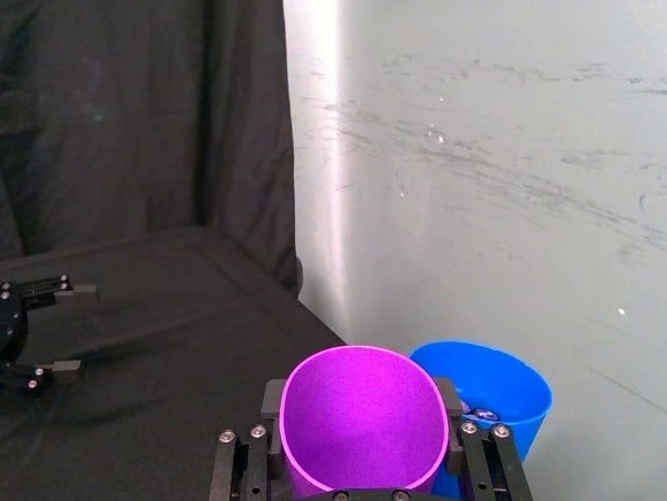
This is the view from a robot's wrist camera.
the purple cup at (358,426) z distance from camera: 0.168 m
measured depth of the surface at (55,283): 0.389 m
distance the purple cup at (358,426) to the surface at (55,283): 0.338 m
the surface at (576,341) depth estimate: 0.577 m
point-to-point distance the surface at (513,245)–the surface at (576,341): 0.148 m
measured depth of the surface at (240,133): 0.867 m
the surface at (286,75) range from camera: 0.835 m
